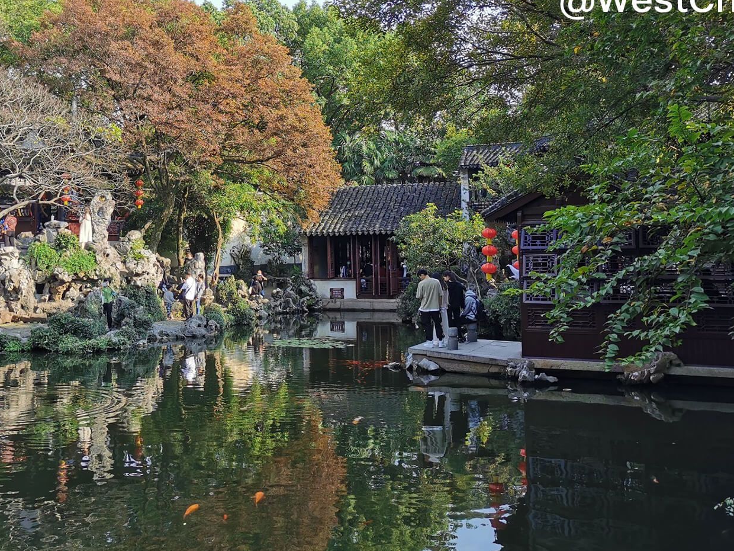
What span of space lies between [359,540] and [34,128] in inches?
525

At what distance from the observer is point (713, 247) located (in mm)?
4416

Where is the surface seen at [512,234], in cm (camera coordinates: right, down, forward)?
(330, -95, 1671)

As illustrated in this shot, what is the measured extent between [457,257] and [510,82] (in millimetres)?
7595

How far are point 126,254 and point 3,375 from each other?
7436 mm

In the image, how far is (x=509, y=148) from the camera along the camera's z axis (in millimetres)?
23048

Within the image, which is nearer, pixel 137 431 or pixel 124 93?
pixel 137 431

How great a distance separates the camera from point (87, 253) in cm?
1675

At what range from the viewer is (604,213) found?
178 inches

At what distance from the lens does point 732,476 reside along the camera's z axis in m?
6.20

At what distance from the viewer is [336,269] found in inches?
1048

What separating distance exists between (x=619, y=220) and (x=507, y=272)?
45.8 feet

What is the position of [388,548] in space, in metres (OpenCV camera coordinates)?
(0.13, 1.79, 4.74)

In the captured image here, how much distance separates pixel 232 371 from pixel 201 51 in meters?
9.68

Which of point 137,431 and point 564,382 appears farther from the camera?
point 564,382

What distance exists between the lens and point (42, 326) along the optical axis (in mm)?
13797

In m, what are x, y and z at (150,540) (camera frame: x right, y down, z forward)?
(-1.45, 1.77, 4.66)

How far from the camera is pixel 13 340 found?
13.5 meters

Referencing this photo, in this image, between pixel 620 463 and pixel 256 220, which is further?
pixel 256 220

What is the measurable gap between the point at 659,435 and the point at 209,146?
522 inches

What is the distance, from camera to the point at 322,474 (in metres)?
6.17

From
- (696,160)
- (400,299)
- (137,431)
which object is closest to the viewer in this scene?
(696,160)

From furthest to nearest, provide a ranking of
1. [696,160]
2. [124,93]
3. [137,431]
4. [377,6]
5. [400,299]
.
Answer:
[400,299] → [124,93] → [377,6] → [137,431] → [696,160]
